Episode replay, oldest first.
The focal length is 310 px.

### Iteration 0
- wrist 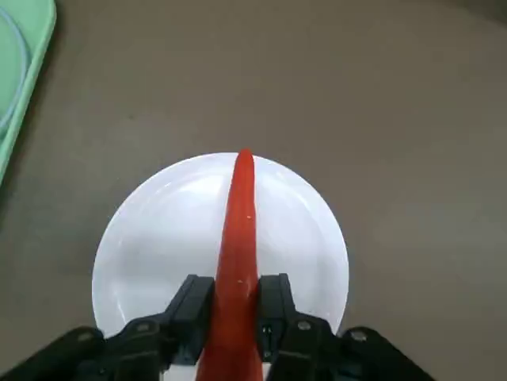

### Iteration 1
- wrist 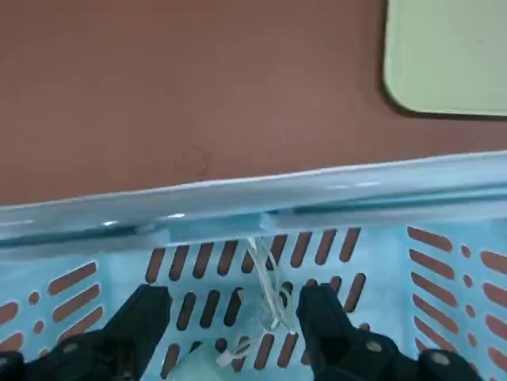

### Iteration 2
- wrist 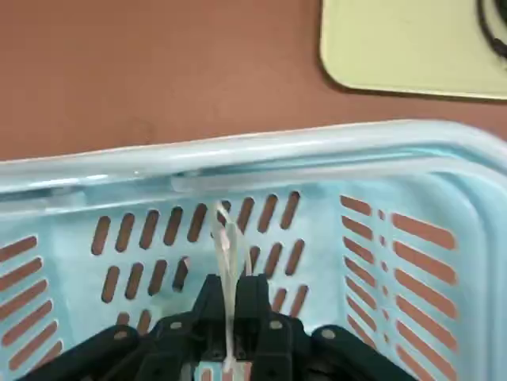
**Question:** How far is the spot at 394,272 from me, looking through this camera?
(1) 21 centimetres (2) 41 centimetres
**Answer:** 1

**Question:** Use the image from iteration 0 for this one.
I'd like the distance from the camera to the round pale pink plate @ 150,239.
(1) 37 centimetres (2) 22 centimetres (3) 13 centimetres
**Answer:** 2

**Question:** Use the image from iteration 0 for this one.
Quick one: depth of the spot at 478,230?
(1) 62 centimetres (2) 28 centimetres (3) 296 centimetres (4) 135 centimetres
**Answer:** 2

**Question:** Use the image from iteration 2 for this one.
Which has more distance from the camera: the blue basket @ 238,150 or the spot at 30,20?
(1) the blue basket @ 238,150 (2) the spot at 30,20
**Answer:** 2

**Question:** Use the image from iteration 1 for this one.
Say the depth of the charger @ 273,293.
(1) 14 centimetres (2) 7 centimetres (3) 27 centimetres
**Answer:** 3

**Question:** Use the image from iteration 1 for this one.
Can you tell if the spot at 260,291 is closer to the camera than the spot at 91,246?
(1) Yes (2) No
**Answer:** 2

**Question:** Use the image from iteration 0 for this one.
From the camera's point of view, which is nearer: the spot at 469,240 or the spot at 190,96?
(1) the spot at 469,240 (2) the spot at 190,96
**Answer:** 2

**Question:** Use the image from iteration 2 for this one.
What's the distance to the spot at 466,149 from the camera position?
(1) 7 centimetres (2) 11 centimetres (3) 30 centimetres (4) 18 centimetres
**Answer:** 2

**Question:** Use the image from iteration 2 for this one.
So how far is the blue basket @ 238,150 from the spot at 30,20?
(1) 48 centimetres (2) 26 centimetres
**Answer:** 2

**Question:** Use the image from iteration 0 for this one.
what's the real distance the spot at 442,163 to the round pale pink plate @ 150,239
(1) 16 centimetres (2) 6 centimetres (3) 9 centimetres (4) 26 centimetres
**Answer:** 4

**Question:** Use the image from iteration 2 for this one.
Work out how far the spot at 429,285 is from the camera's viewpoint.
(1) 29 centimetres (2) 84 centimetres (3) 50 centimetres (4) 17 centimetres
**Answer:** 4

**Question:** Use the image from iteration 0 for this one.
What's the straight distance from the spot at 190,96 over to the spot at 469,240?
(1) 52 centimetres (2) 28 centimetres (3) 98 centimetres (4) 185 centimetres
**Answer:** 2

